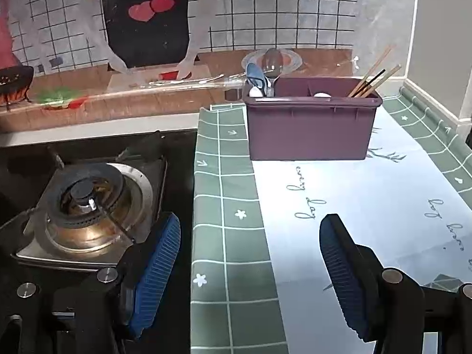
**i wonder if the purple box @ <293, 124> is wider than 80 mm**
Yes

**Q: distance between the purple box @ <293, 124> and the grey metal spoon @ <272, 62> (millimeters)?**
199 mm

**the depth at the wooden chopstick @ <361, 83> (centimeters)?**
43 cm

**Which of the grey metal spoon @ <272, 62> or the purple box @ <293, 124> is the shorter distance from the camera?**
The purple box

